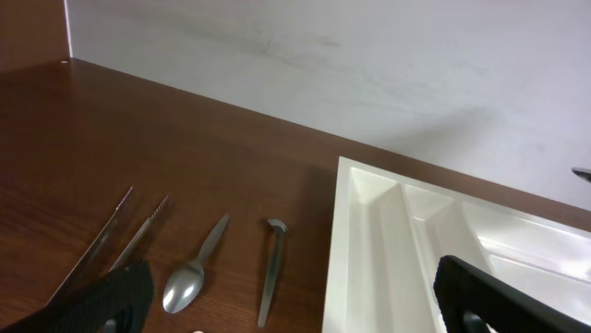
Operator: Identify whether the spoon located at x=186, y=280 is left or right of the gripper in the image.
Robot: Left for the spoon located at x=186, y=280.
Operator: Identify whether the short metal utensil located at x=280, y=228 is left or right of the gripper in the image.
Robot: Left for the short metal utensil located at x=280, y=228.
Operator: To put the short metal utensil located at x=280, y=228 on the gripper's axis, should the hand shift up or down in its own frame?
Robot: It's down in the gripper's frame.
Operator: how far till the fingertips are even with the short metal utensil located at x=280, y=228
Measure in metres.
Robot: Estimated 0.214 metres.
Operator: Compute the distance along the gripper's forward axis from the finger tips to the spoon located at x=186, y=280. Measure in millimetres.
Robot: 116 millimetres more.
